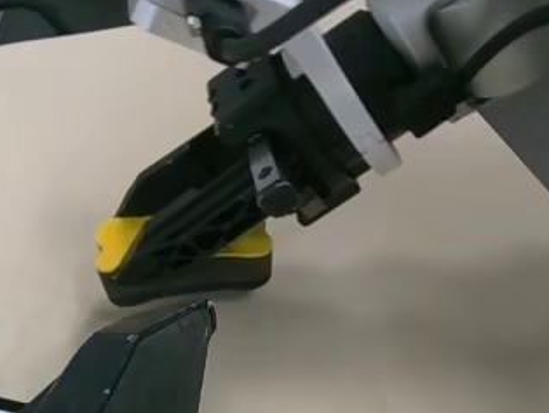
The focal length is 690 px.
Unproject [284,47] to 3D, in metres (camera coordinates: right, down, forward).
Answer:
(0.004, -0.054, 0.243)

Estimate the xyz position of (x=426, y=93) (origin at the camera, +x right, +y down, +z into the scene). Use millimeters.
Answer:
(54, -40, 245)

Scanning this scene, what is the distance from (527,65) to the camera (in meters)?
0.239

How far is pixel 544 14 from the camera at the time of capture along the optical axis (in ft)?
0.736

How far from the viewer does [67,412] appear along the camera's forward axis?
0.068 meters

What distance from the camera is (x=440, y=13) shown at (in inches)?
9.33

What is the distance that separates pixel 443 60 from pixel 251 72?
0.071m

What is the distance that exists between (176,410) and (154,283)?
0.196 meters

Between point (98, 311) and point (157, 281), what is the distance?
61 mm

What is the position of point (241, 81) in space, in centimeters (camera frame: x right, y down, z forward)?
(-1.2, -4.6, 26.7)

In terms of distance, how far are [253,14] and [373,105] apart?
0.177 feet

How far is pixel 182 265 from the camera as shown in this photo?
282 millimetres

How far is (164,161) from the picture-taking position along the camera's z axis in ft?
0.969

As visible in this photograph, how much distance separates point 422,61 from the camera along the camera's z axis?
24.5 cm

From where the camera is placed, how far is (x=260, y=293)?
1.067ft

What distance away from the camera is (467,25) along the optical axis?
0.236m
